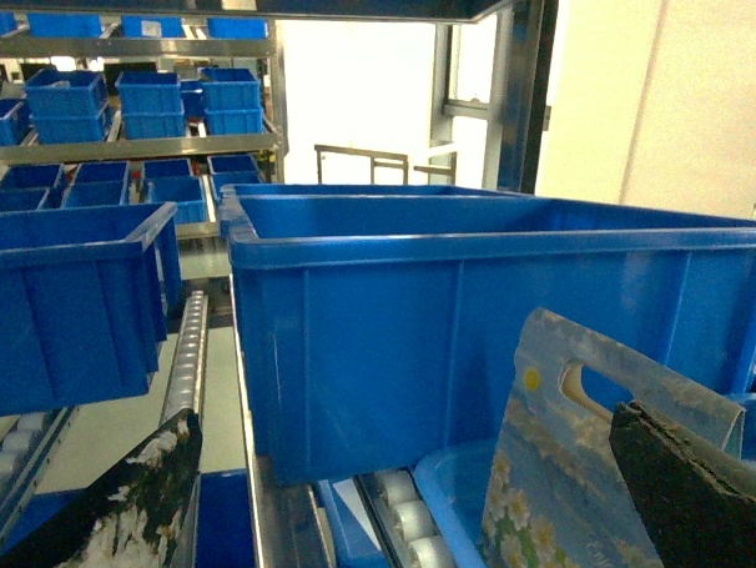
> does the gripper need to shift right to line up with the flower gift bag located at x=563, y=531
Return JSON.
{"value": true}
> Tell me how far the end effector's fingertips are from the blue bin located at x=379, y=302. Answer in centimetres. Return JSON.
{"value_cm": 22.1}
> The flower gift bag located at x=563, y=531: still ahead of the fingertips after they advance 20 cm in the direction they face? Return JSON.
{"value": false}
